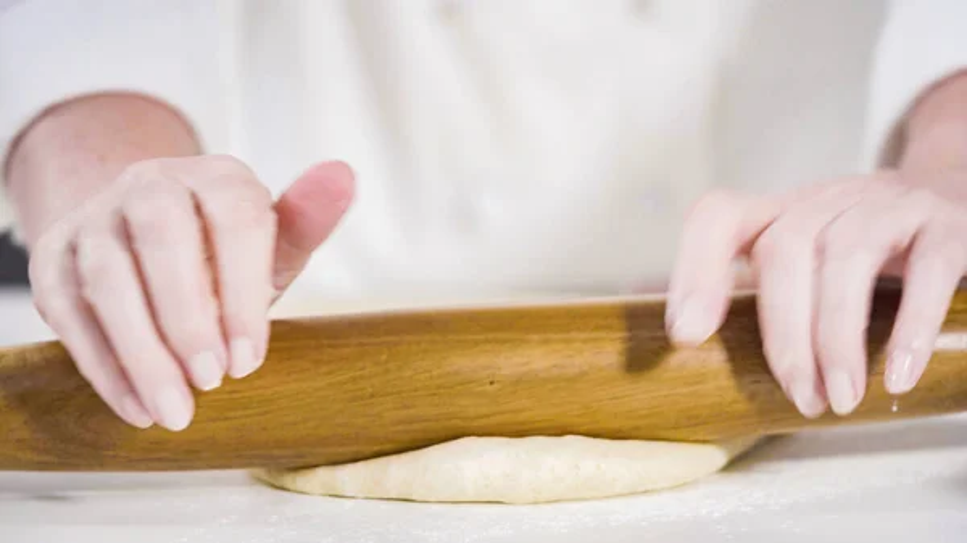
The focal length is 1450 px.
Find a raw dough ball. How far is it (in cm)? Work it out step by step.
Location: (516, 471)
Edges: (265, 480), (753, 442)
Size in the image = sqrt((753 - 265)**2 + (480 - 442)**2) = 489 px
Physical size ~ 16.0 cm
Depth = focal length * physical size / size in the image = 1450 * 16.0 / 489 = 47.4 cm
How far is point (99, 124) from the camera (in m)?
0.584
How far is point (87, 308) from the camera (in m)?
0.448
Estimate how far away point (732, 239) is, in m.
0.469
